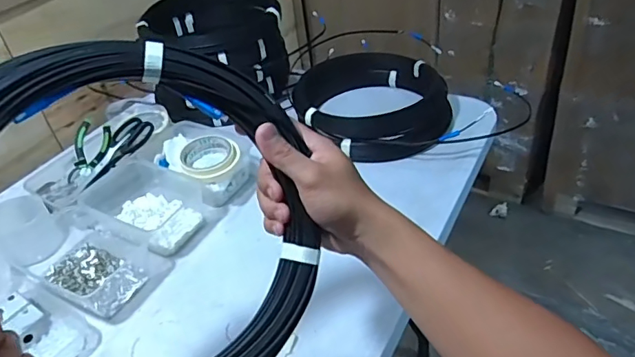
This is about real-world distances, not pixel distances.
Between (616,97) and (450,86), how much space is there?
46.2 cm

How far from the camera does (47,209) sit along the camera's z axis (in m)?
0.77

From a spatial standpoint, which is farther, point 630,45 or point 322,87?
point 630,45

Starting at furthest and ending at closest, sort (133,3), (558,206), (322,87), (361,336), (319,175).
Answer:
(558,206), (133,3), (322,87), (361,336), (319,175)

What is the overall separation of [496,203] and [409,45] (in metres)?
0.65

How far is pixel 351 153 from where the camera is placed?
2.680 feet

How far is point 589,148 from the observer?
1.45 metres

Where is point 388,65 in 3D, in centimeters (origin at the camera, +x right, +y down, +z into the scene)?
(14.4, -22.9, 97.2)

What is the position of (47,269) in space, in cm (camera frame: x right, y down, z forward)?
(-39.1, 13.3, 70.4)

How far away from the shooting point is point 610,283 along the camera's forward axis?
1.40 metres

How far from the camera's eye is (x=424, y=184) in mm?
805

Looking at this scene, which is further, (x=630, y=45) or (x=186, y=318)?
(x=630, y=45)

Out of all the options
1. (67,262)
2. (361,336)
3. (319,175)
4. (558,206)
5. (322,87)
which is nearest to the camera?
(319,175)

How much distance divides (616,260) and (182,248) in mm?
1310

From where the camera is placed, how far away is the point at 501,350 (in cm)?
35.5

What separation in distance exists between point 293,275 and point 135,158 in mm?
503

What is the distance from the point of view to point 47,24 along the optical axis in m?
0.99

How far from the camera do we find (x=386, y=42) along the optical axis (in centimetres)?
154.2

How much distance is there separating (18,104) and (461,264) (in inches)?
13.58

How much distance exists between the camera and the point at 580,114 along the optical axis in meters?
1.39

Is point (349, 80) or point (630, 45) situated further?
point (630, 45)

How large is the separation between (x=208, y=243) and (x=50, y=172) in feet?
1.03

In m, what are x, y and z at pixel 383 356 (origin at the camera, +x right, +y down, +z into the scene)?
(0.075, 0.204, 0.553)
